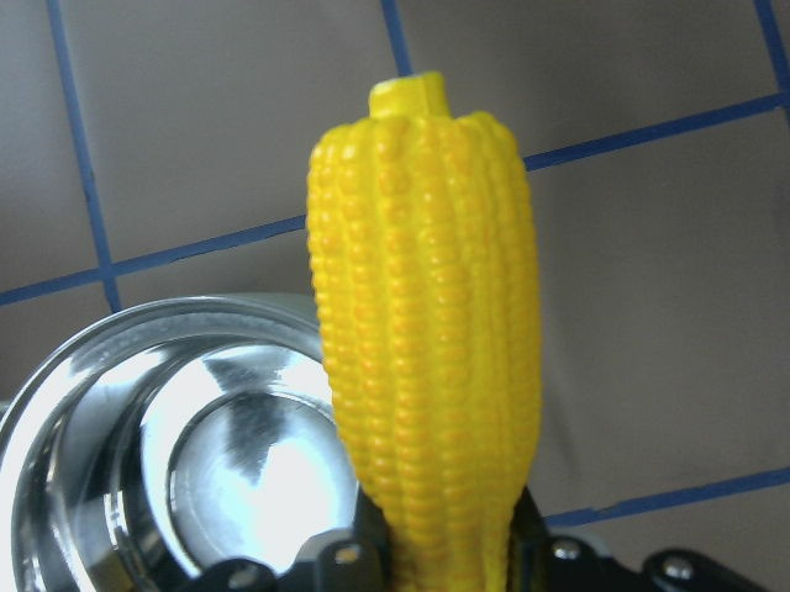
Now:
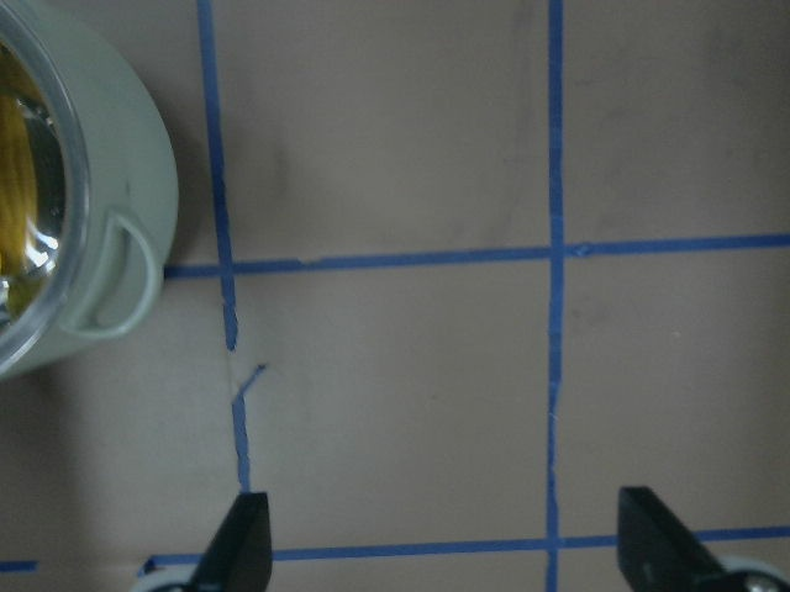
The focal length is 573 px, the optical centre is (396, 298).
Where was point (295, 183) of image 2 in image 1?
[574, 425]
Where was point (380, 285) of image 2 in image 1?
[690, 523]
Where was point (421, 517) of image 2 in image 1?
out of view
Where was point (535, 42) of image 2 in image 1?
out of view
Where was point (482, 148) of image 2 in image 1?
[775, 353]
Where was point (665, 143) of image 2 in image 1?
out of view
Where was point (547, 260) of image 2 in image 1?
out of view
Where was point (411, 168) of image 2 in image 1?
[700, 387]
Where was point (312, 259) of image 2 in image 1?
[607, 505]
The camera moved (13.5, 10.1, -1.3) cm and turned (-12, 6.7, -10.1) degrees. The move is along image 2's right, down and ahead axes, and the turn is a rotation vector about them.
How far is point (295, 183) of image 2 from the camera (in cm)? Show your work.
Match in image 1: (574, 425)
Lens distortion: small
Without the rotation = (574, 425) rotated by (12, -6.7, 10.1) degrees = (486, 323)
Shift in x = 486 - 295 = 191 px
Pixels from centre = 486 - 396 = 90 px
Depth = (focal length × move right - pixels from centre × move ahead) / shift = (573 × 13.5 - 90 × (-1.3)) / 191 = (7735.5 - (-117)) / 191 = 7852.5 / 191 = 41.1 cm
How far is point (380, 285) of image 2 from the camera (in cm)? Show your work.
Match in image 1: (690, 523)
Lens distortion: small
Without the rotation = (690, 523) rotated by (12, -6.7, 10.1) degrees = (566, 423)
Shift in x = 566 - 380 = 186 px
Pixels from centre = 566 - 396 = 170 px
Depth = (focal length × move right - pixels from centre × move ahead) / shift = (573 × 13.5 - 170 × (-1.3)) / 186 = (7735.5 - (-221)) / 186 = 7956.5 / 186 = 42.8 cm
